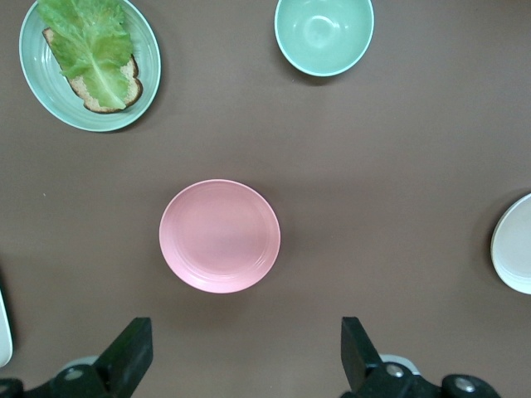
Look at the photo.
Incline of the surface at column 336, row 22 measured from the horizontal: 17 degrees
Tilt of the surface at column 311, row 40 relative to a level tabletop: 6 degrees
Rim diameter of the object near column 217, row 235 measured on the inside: 19 centimeters
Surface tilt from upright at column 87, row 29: 81 degrees
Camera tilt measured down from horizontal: 77 degrees
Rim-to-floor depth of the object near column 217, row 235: 2 centimeters
